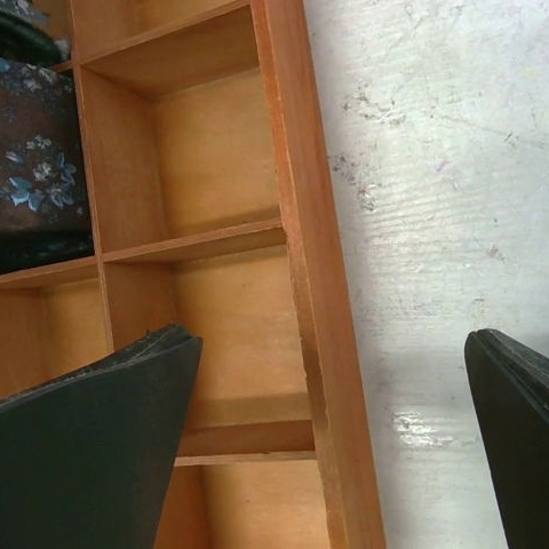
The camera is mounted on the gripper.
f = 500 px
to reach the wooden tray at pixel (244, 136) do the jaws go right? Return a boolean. False
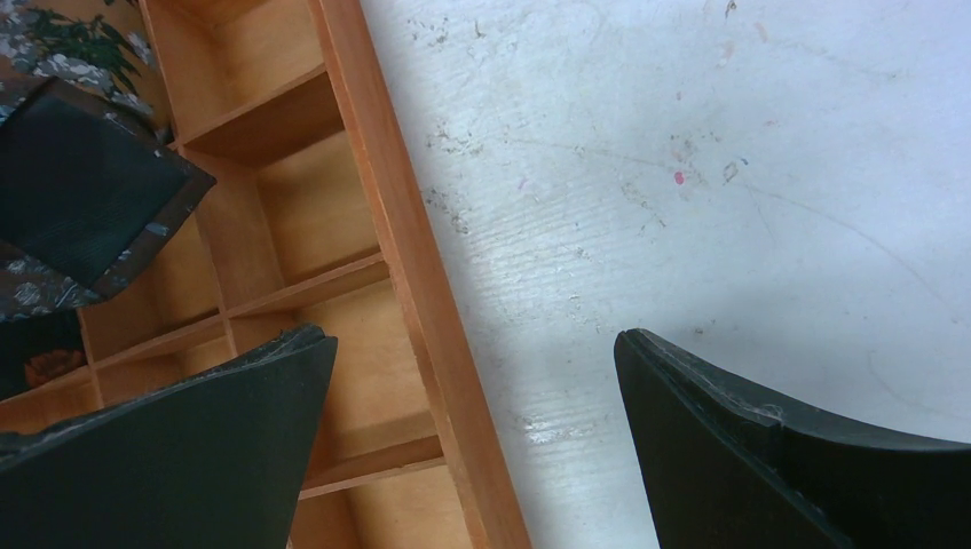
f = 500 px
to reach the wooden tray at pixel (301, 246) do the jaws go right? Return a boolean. False
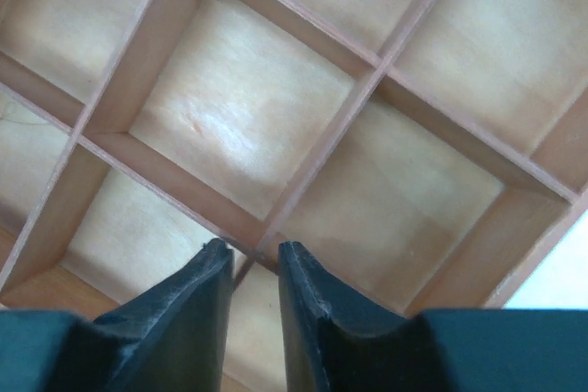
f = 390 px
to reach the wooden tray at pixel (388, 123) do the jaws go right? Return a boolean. True
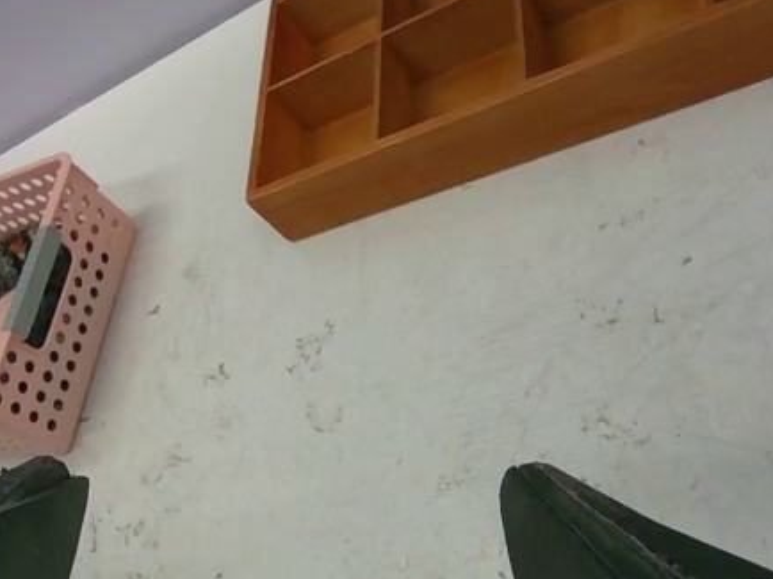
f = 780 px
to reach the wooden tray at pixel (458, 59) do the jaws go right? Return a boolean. True
